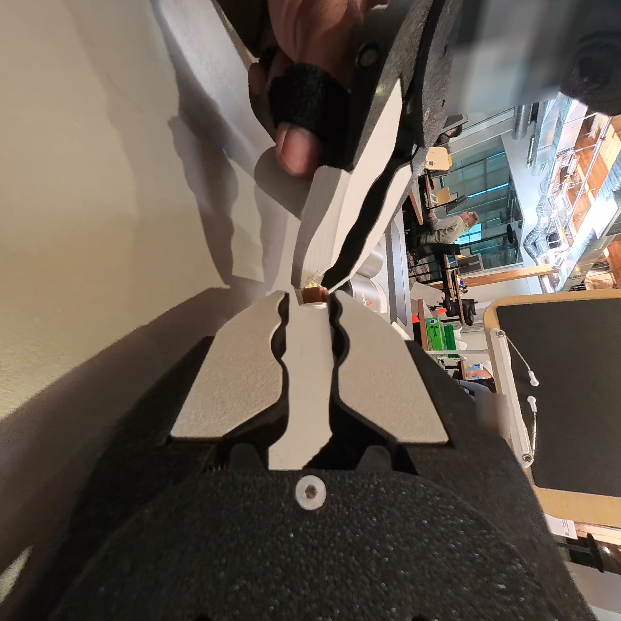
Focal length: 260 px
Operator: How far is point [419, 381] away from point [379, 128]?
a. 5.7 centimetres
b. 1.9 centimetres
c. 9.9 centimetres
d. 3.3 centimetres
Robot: c
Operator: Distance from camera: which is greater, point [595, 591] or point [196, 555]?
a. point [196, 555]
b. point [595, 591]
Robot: b
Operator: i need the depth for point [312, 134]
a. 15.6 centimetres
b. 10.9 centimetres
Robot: b
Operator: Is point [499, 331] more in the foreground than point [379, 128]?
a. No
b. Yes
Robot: a
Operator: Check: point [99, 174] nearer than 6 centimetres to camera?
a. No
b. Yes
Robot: a
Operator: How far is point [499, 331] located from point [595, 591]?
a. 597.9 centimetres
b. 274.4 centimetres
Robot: a
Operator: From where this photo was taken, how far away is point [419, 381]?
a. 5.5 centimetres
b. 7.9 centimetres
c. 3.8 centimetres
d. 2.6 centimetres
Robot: b
